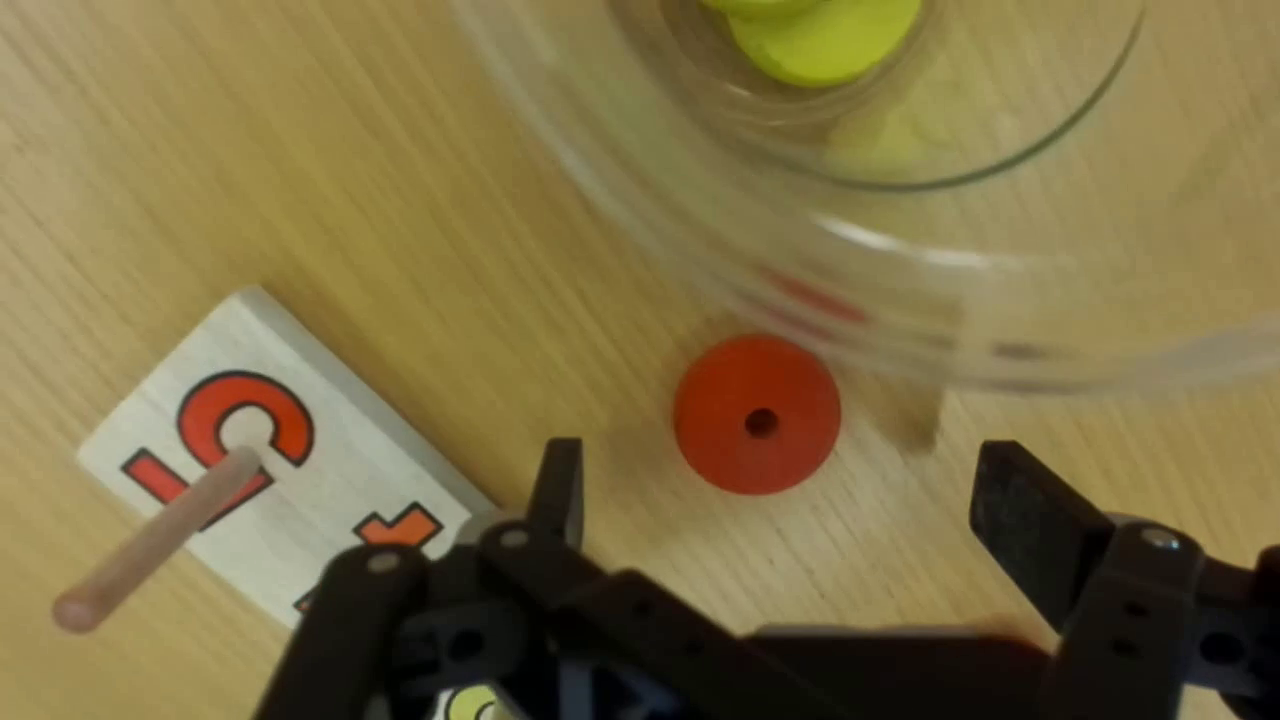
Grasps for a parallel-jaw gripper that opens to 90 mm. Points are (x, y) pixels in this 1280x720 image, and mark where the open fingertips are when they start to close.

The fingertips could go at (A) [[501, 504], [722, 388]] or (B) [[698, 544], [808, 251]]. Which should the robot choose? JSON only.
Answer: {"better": "B", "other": "finger_hits_object"}

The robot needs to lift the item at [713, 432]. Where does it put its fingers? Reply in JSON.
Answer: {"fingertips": [[637, 461], [873, 353]]}

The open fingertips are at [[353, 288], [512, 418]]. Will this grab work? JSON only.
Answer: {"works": false, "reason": "misses"}

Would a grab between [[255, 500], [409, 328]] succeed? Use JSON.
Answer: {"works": false, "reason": "finger_hits_object"}

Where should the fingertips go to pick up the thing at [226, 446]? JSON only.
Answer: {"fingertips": [[44, 529], [303, 599]]}

